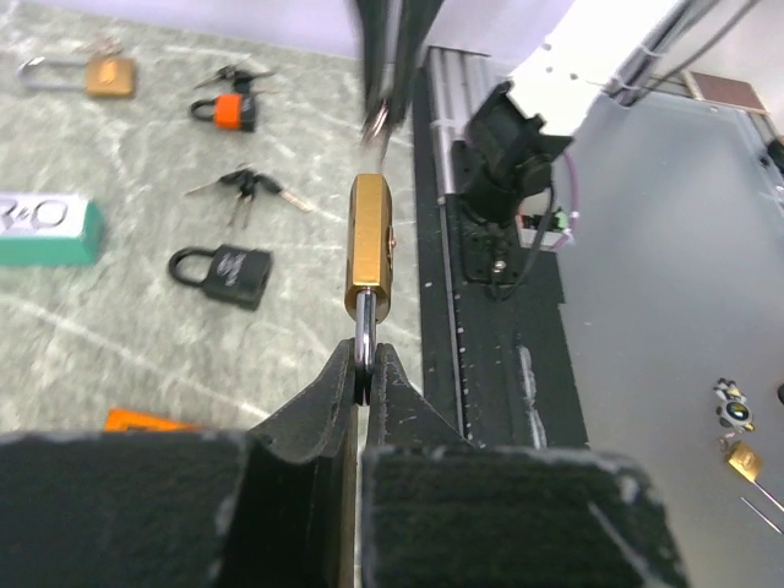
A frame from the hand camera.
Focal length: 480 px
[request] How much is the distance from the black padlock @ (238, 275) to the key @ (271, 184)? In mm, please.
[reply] Just about 124 millimeters.
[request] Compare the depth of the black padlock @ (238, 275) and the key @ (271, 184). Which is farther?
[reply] The key is further.
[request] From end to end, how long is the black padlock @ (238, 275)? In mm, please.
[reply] Somewhere around 93 millimeters.
